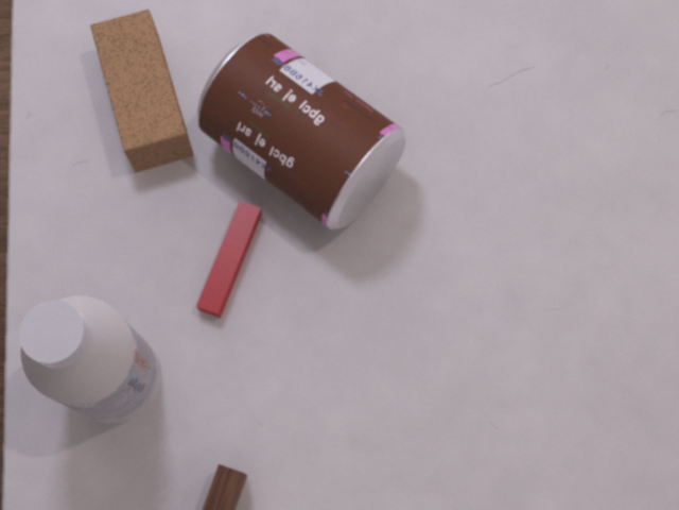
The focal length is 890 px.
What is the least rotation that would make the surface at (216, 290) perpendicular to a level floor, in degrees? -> 90 deg.
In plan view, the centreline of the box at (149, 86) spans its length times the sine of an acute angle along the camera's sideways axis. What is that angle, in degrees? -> 18 deg.
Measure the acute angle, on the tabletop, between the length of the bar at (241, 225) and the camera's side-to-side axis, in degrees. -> 71 deg.
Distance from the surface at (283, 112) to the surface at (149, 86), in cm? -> 10.2 centimetres.
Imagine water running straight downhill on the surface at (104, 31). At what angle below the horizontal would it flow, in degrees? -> 0 deg.
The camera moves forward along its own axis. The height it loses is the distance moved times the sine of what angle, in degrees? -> 72 deg.
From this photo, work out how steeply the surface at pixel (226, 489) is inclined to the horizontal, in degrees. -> 0 deg.
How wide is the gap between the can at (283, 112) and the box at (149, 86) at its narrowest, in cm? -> 0.9 centimetres.
